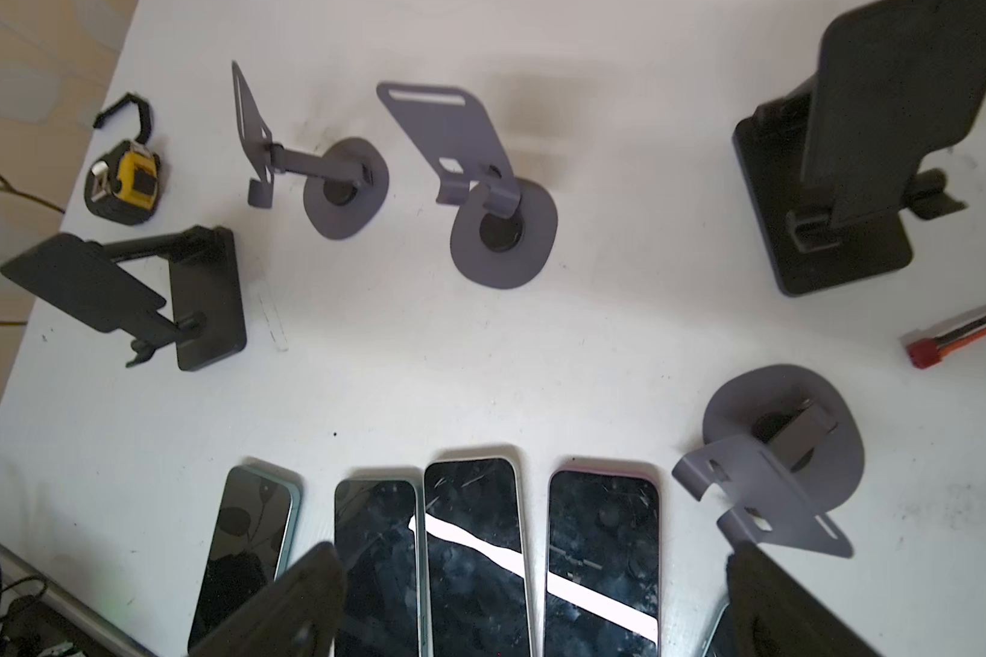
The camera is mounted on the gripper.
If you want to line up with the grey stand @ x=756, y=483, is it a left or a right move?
right
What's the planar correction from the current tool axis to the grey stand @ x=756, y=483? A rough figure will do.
right by 11 cm and down by 6 cm
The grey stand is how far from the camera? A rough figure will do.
around 20 cm
